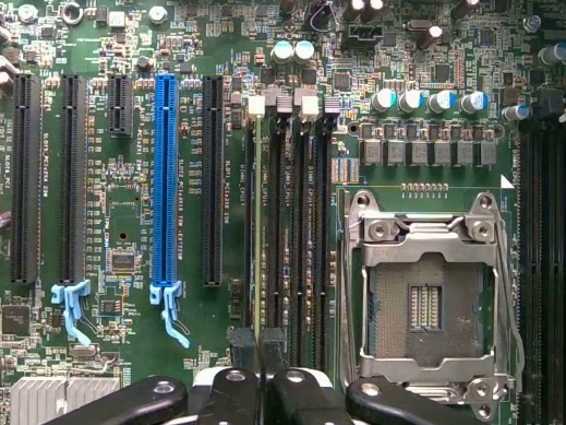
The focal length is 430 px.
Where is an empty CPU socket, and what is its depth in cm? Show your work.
Location: (429, 293)
Edges: (424, 214), (433, 384)
Apparent span = sqrt((433 - 424)^2 + (384 - 214)^2) = 170 px
Physical span ≈ 7.5 cm
Depth = focal length * physical span / apparent span = 430 * 7.5 / 170 = 19.0 cm
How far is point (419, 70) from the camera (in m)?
0.196
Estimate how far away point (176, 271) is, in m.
0.191
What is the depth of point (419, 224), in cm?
19.1
